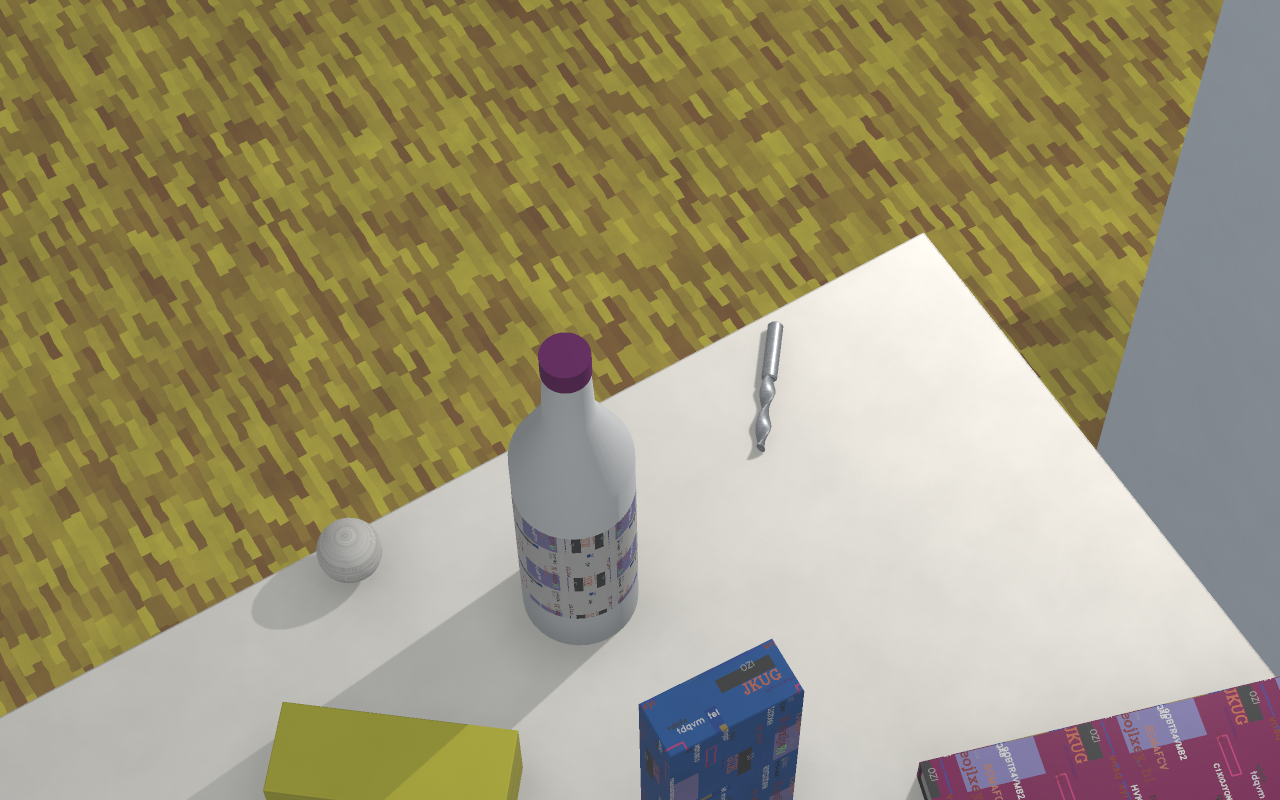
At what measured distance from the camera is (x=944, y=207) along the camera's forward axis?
2822mm

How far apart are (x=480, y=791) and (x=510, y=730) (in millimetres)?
43

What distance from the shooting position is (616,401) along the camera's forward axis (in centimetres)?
182.4

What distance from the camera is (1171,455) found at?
2318 millimetres

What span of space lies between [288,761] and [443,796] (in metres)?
0.098

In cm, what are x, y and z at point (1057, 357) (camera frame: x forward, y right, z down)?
(272.8, 42.6, -4.3)

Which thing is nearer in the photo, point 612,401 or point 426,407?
point 612,401

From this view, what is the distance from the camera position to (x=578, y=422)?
152.8 centimetres

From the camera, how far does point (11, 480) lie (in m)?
2.668

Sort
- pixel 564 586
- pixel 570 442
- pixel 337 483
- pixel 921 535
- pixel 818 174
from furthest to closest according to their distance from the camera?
pixel 818 174 → pixel 337 483 → pixel 921 535 → pixel 564 586 → pixel 570 442

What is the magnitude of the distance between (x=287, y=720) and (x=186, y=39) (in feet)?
4.785

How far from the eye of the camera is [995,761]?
166.4 cm

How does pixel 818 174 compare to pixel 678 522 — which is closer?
pixel 678 522

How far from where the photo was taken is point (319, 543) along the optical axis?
1735 millimetres

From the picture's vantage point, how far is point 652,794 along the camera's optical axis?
5.248ft

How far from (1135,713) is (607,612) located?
0.338 m

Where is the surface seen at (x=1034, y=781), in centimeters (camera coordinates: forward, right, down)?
(165.7, 24.5, 23.6)
